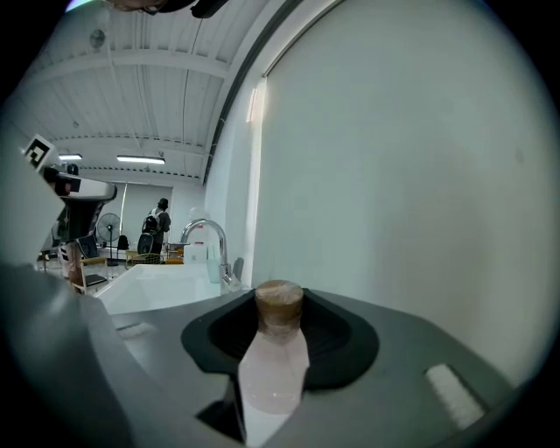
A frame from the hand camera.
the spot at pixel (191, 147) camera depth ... 227.8 cm
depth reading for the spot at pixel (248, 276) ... 78.4 cm
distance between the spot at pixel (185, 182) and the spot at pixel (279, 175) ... 467.0 cm
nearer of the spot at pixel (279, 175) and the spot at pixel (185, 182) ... The spot at pixel (279, 175)
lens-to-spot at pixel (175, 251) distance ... 334.6 cm
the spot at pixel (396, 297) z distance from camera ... 20.8 cm
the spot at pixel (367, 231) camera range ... 28.1 cm
